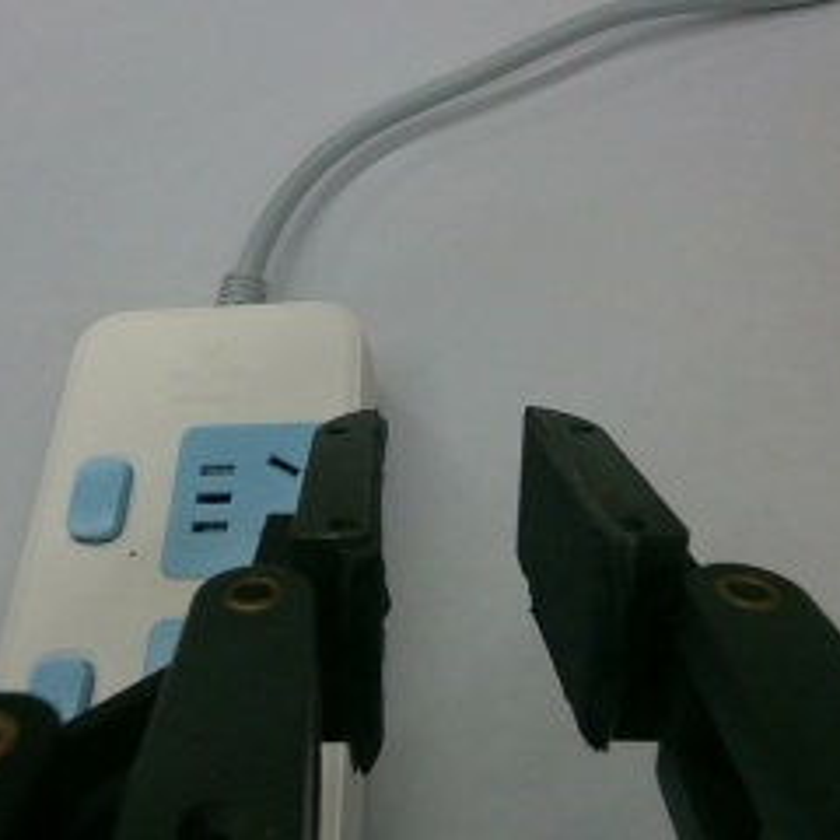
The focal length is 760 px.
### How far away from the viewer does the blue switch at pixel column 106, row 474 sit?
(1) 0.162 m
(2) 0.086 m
1

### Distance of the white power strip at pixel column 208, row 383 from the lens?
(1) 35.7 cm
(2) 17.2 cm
2

